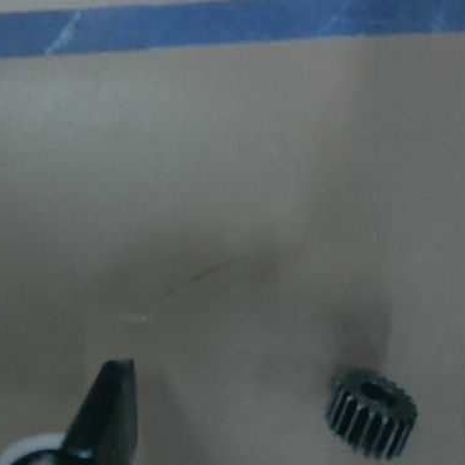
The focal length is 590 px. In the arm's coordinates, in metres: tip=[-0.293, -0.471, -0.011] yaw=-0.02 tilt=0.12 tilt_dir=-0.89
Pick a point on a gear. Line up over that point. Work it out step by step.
Gear: pixel (369, 411)
Spot straight below the gripper: (298, 373)
Error right in the image ≈ 0.016 m
Error up in the image ≈ -0.004 m
Image right, in the arm's axes = (cos(yaw), sin(yaw)) = (cos(-0.02), sin(-0.02)) = (1.000, -0.020)
Image up, in the arm's axes = (-sin(yaw), cos(yaw)) = (0.020, 1.000)
Move = error right × image right + error up × image up = 0.016 × (1.000, -0.020) + (-0.004) × (0.020, 1.000) = (0.016, -0.004) m
New position = tip + move = (-0.293, -0.471) + (0.016, -0.004) = (-0.277, -0.475) m
Length of the move = √(0.016² + (-0.004)²) = 0.016 m
Lined up to begin with (within 0.02 m)? 0.016 < 0.02, so yes
